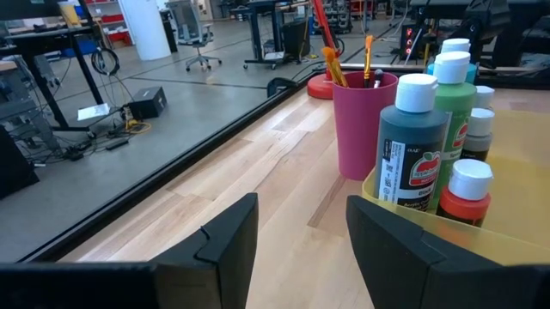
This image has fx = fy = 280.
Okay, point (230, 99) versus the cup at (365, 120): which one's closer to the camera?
That would be the cup at (365, 120).

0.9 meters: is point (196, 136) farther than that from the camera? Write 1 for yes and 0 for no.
1

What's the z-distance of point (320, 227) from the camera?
That's 0.30 meters.

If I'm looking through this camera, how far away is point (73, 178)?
About 1.98 meters.

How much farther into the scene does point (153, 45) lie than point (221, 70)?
I'd say 0.63 meters.

